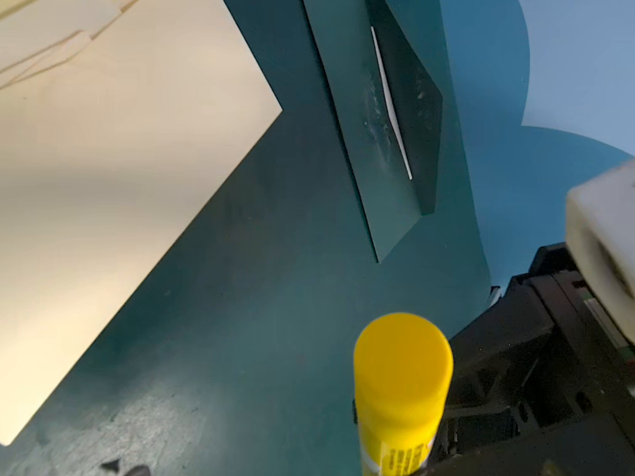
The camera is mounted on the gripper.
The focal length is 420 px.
Give me the in-plane correction for aiming the gripper at the green envelope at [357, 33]. Round it.
right 1 centimetre; up 6 centimetres
need the TCP aimed at the yellow glue stick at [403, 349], camera frame up or down?
up
Is it a move to the right to line the TCP up with the yellow glue stick?
yes
